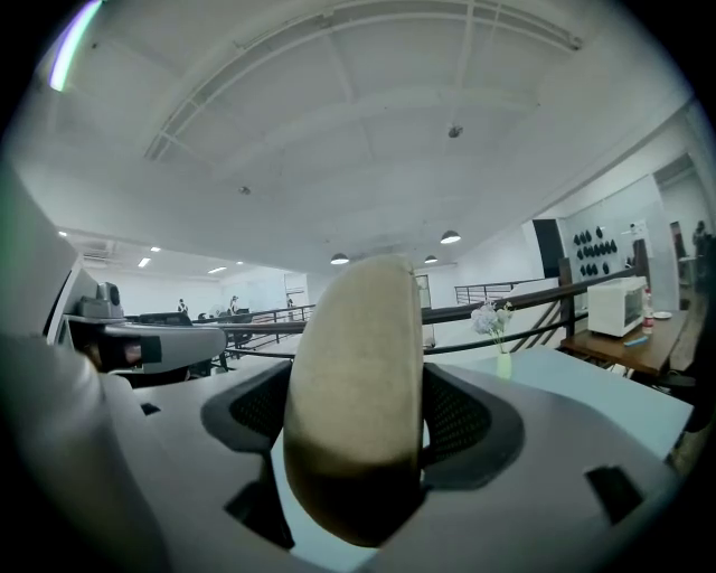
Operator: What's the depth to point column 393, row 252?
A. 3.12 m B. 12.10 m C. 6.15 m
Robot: C. 6.15 m
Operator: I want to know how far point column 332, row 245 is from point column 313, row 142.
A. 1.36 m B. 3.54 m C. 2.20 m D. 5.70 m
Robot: B. 3.54 m
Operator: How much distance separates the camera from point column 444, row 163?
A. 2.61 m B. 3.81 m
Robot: A. 2.61 m
